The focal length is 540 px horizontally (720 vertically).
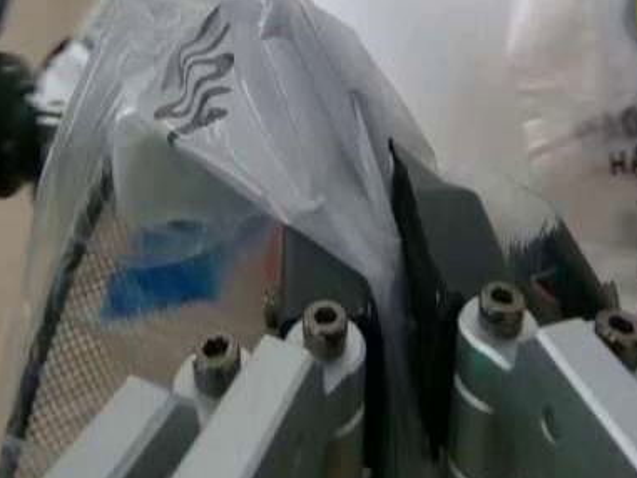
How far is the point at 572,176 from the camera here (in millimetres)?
443

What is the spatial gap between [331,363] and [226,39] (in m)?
0.073

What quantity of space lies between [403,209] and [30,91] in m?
0.282

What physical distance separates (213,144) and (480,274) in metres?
0.063

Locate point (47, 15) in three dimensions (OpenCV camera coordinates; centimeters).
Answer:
(-100.9, -62.2, 195.3)

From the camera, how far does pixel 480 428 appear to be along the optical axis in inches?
3.58

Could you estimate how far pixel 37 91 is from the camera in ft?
1.039

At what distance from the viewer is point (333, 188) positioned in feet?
0.372

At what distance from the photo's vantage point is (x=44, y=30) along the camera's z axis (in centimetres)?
196.8

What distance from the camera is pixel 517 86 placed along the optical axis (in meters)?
0.466

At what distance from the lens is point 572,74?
1.370 ft

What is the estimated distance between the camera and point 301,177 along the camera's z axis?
0.114 m

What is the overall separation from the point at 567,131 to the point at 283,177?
1.260 feet

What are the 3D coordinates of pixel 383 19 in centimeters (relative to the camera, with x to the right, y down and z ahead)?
(7.9, -20.3, 65.6)

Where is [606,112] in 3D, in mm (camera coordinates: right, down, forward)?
(213, -71, 402)

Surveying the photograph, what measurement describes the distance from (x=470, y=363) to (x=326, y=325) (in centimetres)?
2.3

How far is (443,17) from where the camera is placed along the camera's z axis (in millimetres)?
577
